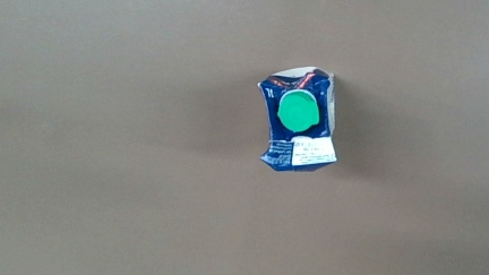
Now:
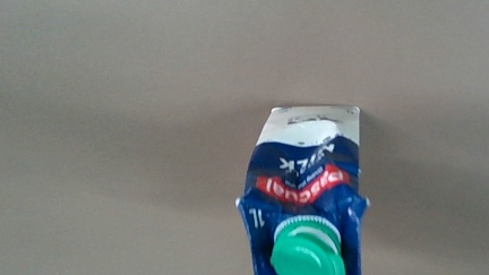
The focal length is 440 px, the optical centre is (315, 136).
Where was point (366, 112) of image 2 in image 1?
[337, 75]
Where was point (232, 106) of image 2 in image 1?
[245, 75]
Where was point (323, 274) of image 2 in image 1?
[306, 116]
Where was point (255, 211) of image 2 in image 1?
[268, 89]
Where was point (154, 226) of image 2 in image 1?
[187, 169]
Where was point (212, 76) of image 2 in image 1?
[231, 54]
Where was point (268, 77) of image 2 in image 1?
[270, 53]
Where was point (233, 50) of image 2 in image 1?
[245, 35]
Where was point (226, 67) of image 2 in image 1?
[241, 47]
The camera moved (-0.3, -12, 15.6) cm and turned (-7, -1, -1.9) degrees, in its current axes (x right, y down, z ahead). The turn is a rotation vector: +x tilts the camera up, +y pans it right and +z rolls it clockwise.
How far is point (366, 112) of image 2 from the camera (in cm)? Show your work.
In image 1: (337, 75)
Lens distortion: small
Corrected for the turn = (337, 75) rotated by (7, 1, 1.9) degrees = (348, 20)
Shift in y = 20 − 112 = -92 px
Pixels from centre = 20 − 136 = -116 px
Depth = (focal length × move down − pixels from centre × move ahead) ÷ shift = (440 × (-12) − (-116) × 15.6) ÷ (-92) = (-5280 − (-1809.6)) ÷ (-92) = -3470.4 ÷ (-92) = 37.7 cm
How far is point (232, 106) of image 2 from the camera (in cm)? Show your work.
In image 1: (245, 75)
Lens distortion: small
Corrected for the turn = (245, 75) rotated by (7, 1, 1.9) degrees = (254, 17)
Shift in y = 17 − 106 = -89 px
Pixels from centre = 17 − 136 = -119 px
Depth = (focal length × move down − pixels from centre × move ahead) ÷ shift = (440 × (-12) − (-119) × 15.6) ÷ (-89) = (-5280 − (-1856.4)) ÷ (-89) = -3423.6 ÷ (-89) = 38.5 cm
